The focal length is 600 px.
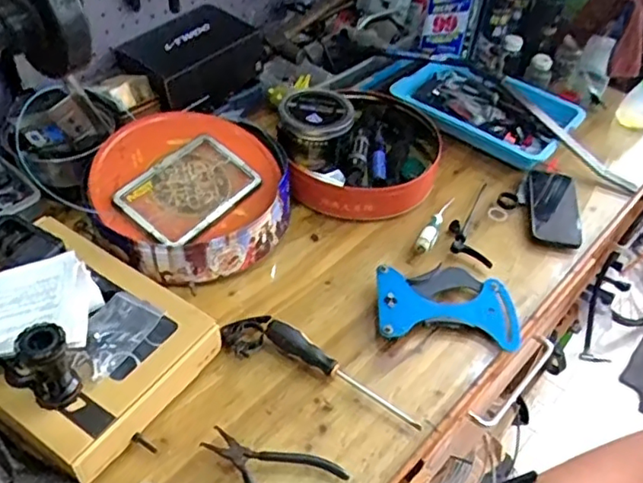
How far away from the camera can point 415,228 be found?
96.9 cm

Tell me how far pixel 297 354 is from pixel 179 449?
0.592ft

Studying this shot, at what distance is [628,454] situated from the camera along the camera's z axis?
34.1cm

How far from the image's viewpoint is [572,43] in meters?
1.131

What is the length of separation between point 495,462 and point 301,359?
566 millimetres

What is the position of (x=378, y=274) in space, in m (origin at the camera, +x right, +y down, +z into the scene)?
(0.080, 0.047, 0.841)

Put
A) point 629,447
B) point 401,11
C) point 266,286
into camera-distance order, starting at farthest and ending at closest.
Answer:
point 401,11, point 266,286, point 629,447

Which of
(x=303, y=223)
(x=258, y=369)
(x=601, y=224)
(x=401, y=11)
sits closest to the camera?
(x=258, y=369)

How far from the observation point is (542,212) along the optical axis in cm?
104.7

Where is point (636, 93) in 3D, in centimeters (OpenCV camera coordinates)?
(62.8, -29.5, 119.4)

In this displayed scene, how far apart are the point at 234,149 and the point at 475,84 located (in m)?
0.529

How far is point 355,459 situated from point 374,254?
1.101ft

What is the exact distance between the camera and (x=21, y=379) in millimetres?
656

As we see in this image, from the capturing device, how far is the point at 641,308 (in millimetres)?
2154

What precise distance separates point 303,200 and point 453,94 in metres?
0.438

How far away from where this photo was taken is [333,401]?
2.402ft

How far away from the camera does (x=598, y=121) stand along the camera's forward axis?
1221 mm

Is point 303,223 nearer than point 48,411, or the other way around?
point 48,411

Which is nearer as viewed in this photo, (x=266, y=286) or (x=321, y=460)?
(x=321, y=460)

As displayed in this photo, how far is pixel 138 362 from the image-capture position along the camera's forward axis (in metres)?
0.695

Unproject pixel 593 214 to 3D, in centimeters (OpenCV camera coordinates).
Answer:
(48.5, -4.8, 106.8)

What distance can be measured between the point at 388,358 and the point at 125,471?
13.69 inches

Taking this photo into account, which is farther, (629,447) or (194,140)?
(194,140)
